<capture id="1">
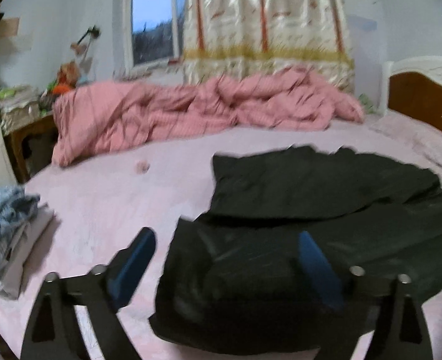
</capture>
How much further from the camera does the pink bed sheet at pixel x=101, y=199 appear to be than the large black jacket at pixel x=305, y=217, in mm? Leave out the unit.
145
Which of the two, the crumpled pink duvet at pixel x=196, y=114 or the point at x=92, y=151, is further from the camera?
crumpled pink duvet at pixel x=196, y=114
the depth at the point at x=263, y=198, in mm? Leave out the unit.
281
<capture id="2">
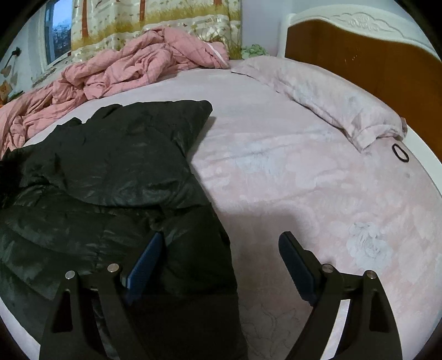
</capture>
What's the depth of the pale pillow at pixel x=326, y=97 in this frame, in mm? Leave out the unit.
301
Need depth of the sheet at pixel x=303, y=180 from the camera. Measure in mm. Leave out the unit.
192
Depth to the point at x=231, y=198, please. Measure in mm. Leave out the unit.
172
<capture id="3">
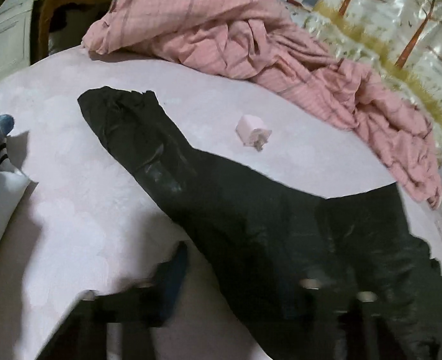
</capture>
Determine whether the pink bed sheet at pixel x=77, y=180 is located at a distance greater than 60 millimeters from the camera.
yes
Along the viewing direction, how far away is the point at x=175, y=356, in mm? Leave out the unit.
83
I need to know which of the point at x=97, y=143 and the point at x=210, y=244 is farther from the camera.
point at x=97, y=143
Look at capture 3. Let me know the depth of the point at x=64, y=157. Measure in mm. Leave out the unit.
141
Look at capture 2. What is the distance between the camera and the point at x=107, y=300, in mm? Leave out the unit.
44
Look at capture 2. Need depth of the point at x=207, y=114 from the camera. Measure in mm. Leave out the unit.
249
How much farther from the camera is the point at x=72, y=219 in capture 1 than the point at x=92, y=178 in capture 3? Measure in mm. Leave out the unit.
154
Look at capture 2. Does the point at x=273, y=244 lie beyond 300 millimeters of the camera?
no
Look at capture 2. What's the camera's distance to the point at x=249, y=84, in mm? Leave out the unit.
478
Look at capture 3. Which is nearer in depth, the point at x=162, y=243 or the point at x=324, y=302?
point at x=324, y=302
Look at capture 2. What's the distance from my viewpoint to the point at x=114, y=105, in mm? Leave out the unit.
298
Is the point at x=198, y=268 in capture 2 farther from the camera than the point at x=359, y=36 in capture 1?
no
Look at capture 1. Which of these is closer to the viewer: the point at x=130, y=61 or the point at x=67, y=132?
point at x=67, y=132
